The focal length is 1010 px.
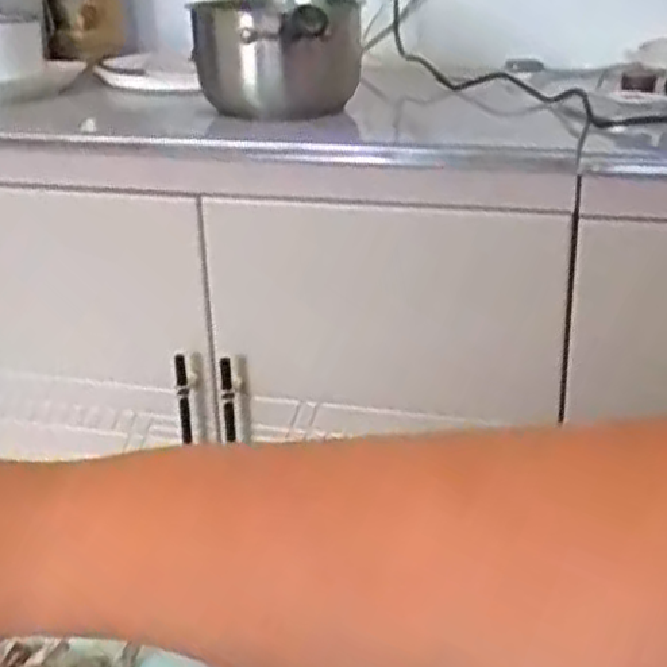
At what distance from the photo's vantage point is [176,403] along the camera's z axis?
3.783 ft

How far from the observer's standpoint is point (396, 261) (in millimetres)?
1148

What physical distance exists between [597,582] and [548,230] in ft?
2.400

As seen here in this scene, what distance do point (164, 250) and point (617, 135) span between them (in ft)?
1.575

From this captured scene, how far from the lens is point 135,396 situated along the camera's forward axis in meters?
1.169

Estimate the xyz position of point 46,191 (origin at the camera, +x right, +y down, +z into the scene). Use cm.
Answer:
(-29.9, -14.8, 106.3)

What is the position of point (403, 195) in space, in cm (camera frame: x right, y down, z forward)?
(6.6, -13.1, 95.5)

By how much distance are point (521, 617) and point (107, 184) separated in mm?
842

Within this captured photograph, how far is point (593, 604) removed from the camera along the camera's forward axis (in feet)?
0.904

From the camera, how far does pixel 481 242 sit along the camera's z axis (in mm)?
1028

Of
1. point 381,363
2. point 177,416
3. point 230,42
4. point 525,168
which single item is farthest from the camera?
point 381,363

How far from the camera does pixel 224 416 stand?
114.9 centimetres

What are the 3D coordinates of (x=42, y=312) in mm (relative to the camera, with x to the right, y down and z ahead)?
(-329, -23, 1150)

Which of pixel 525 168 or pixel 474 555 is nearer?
pixel 474 555

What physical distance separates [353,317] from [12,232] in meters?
0.431

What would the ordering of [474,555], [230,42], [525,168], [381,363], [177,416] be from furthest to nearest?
[381,363] → [177,416] → [230,42] → [525,168] → [474,555]

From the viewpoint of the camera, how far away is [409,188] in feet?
3.095

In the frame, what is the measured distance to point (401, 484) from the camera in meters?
0.289

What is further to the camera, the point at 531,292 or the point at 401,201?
the point at 531,292

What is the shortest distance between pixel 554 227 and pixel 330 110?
0.292 metres

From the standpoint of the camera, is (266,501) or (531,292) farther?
(531,292)

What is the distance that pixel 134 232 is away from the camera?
105.9 cm

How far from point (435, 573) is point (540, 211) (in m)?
0.715
